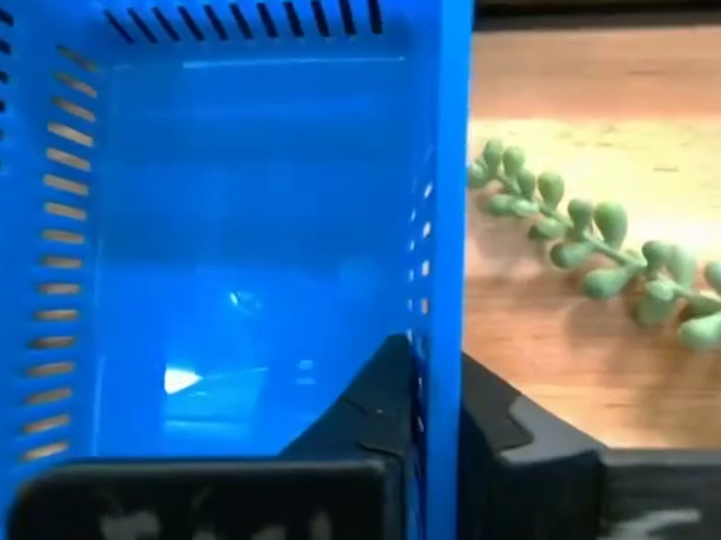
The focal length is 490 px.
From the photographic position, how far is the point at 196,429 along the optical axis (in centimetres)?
13.5

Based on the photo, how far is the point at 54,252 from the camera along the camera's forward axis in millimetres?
135

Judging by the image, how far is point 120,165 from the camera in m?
0.14

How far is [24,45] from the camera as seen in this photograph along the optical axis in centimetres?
13.1

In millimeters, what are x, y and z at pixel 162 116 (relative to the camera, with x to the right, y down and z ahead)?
(-59, -46, 145)

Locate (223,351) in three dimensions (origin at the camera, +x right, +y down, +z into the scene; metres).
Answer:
(-0.038, 0.023, 0.135)

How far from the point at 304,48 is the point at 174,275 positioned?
75 millimetres

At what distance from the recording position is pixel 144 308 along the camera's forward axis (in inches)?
5.53

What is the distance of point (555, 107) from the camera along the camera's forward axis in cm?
12.9

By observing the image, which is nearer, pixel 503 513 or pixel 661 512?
pixel 661 512

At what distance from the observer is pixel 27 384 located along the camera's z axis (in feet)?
0.42

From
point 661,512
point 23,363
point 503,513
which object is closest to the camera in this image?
point 661,512

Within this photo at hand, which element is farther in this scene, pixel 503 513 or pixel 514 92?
pixel 514 92

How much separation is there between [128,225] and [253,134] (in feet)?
0.15

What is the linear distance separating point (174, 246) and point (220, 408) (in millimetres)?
48

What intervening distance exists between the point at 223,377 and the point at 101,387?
38 millimetres

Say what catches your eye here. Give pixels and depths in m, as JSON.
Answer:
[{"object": "blue basket", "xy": [244, 270], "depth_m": 0.136}, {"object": "trailing stem", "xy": [634, 263], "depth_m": 0.120}]

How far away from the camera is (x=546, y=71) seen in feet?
0.43
